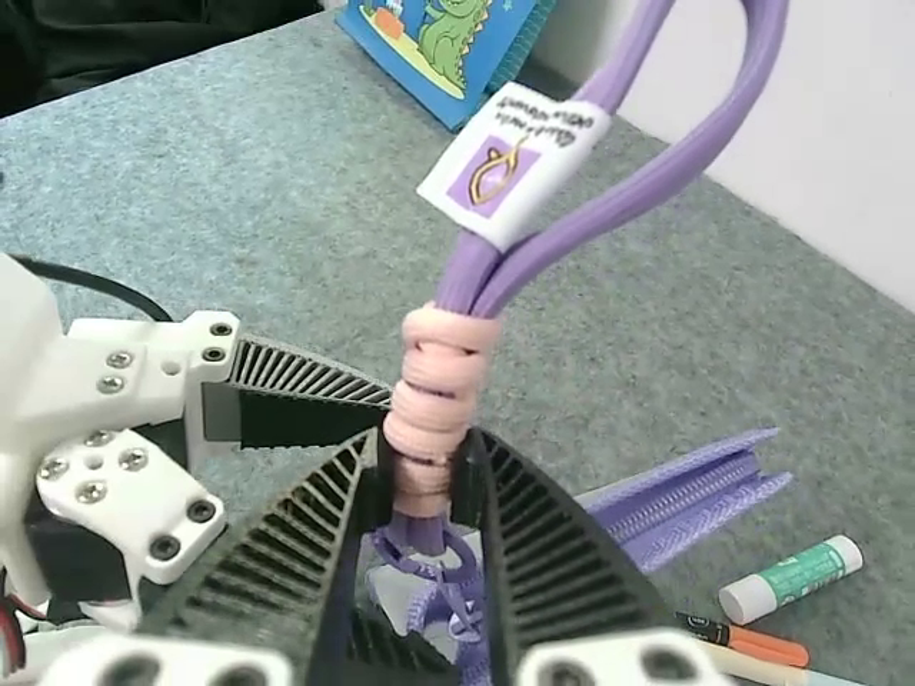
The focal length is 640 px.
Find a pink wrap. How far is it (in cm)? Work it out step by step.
Position in the image: (429, 415)
Endpoints: (391, 402), (472, 423)
Span in the image = √((472 − 391)² + (423 − 402)²) = 84 px
Physical span ≈ 1.6 cm
Distance from the camera = focal length × physical span / span in the image = 640 × 1.6 / 84 = 12.2 cm
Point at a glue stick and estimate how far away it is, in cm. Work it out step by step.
Position in the image: (794, 578)
Endpoints: (722, 612), (858, 548)
Span in the image = √((858 − 722)² + (612 − 548)²) = 150 px
Physical span ≈ 8.6 cm
Distance from the camera = focal length × physical span / span in the image = 640 × 8.6 / 150 = 36.7 cm
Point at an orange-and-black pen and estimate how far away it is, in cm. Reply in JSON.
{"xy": [744, 638], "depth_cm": 33.7}
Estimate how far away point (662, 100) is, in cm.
57.5
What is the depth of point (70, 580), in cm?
15.3
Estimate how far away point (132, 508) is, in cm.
14.2
